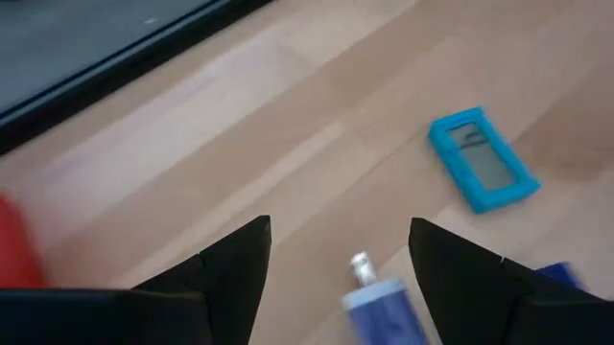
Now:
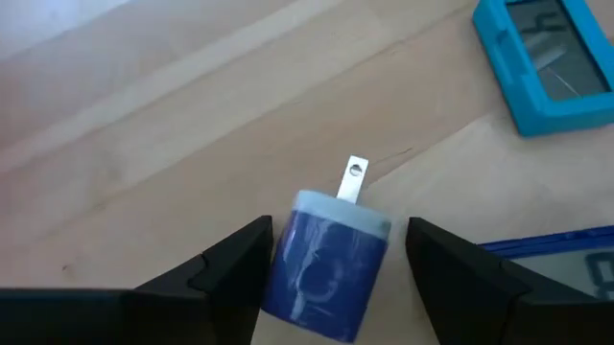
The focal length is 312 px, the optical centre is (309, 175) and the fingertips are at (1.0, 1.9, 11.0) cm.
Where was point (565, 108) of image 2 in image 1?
[495, 199]
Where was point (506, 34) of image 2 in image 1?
[449, 153]
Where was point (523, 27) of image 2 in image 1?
[459, 144]
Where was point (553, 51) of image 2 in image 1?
[479, 158]
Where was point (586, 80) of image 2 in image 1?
[503, 175]
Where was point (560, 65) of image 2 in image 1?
[486, 167]
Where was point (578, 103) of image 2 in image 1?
[501, 195]
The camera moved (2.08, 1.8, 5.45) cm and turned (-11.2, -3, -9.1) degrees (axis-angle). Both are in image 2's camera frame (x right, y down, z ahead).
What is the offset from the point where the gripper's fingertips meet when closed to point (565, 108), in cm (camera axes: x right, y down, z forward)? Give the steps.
In image 1: (495, 199)
Lens distortion: small
Without the rotation = (495, 199) rotated by (11.2, 3, 9.1) degrees = (515, 169)
Shift in y = 169 - 108 = 61 px
Pixels from centre = 169 - 175 = -6 px
Depth = (focal length * move down - pixels from centre * move ahead) / shift = (312 * 1.8 - (-6) * 5.45) / 61 = (561.6 - (-32.7)) / 61 = 594.3 / 61 = 9.7 cm
Right of the camera = (x - centre x) * depth / focal length = (565 - 309) * 9.7 / 312 = 8.0 cm
Down from the camera = (y - centre y) * depth / focal length = (108 - 175) * 9.7 / 312 = -2.1 cm
From the fingertips = (right, down, depth) - fingertips = (8.0, -2.1, 9.7) - (1.0, 1.9, 11.0) = (7.0, -4.0, -1.3) cm
Is that point where the fingertips would close? no
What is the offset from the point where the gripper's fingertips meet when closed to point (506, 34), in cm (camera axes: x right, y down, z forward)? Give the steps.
In image 1: (449, 153)
Lens distortion: small
Without the rotation = (449, 153) rotated by (11.2, 3, 9.1) degrees = (480, 114)
Shift in y = 114 - 34 = 80 px
Pixels from centre = 114 - 175 = -61 px
Depth = (focal length * move down - pixels from centre * move ahead) / shift = (312 * 1.8 - (-61) * 5.45) / 80 = (561.6 - (-332.45)) / 80 = 894.05 / 80 = 11.2 cm
Right of the camera = (x - centre x) * depth / focal length = (506 - 309) * 11.2 / 312 = 7.1 cm
Down from the camera = (y - centre y) * depth / focal length = (34 - 175) * 11.2 / 312 = -5.1 cm
From the fingertips = (right, down, depth) - fingertips = (7.1, -5.1, 11.2) - (1.0, 1.9, 11.0) = (6.1, -7.0, 0.2) cm
Is that point where the fingertips would close? no
